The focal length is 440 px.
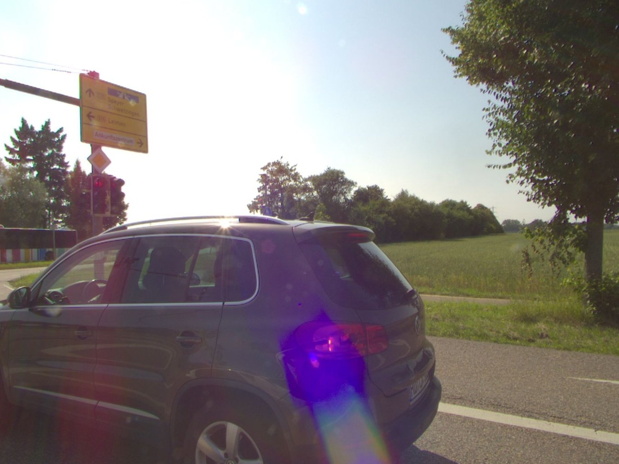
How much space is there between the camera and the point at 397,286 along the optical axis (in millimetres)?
2683

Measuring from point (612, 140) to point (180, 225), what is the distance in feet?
23.7

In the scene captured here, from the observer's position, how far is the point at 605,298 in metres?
8.33

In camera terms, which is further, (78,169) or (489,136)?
(78,169)

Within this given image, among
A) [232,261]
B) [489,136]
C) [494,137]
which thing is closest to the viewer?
[232,261]

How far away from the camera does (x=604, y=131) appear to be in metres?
7.66

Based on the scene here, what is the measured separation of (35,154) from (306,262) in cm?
7031

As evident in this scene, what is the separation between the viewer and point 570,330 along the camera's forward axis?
7.88 meters

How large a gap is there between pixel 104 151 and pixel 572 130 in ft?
41.3

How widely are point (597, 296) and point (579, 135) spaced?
282 cm

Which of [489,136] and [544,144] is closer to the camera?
[544,144]

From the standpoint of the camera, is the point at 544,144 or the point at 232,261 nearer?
the point at 232,261

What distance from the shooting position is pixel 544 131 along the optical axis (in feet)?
28.5

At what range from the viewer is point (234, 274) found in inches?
98.4

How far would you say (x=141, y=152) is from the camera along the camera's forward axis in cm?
1491

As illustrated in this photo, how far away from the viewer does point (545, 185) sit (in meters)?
8.82

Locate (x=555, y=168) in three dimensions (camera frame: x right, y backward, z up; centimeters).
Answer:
(445, -845, 110)

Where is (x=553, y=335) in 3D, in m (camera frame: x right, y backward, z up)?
(3.91, -7.41, -1.62)

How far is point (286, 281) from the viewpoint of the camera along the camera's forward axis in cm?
232

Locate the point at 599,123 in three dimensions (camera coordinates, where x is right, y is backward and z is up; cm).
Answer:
(475, -773, 171)

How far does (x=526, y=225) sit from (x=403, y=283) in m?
7.15

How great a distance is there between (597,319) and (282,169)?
6208cm

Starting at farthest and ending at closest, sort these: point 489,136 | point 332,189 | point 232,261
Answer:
point 332,189, point 489,136, point 232,261
